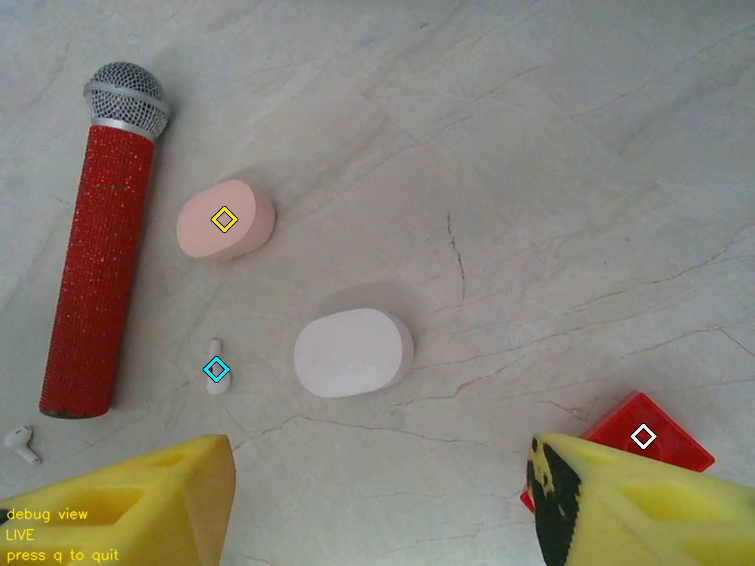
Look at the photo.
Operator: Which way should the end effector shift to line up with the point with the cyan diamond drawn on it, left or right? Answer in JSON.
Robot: {"estimate": "left"}
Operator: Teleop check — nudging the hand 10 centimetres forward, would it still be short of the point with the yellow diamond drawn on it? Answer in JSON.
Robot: {"estimate": true}
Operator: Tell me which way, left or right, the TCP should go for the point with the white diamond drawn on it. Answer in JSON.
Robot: {"estimate": "right"}
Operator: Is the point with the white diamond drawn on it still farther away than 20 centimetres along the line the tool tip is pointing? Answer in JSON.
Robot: {"estimate": false}
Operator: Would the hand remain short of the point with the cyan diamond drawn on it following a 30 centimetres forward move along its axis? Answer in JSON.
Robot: {"estimate": false}
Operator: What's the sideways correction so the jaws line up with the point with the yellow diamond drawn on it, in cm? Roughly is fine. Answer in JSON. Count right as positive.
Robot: {"right_cm": -9}
